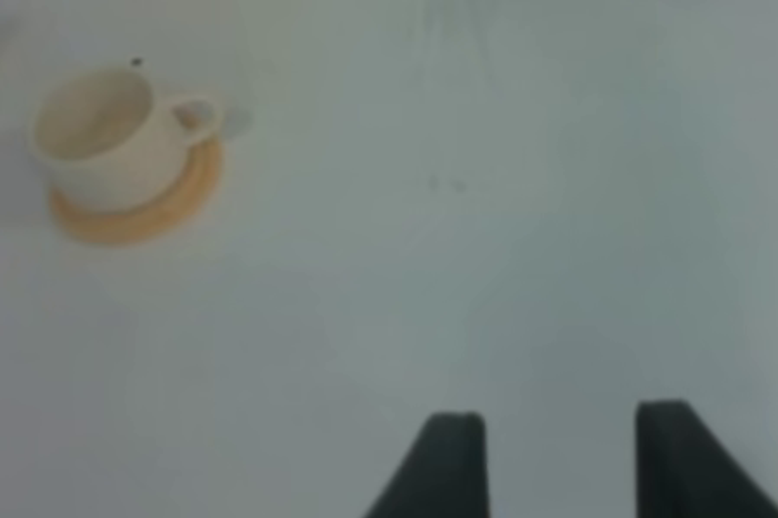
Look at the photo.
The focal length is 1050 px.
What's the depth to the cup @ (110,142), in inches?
18.7 in
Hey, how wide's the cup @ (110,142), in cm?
6.3 cm
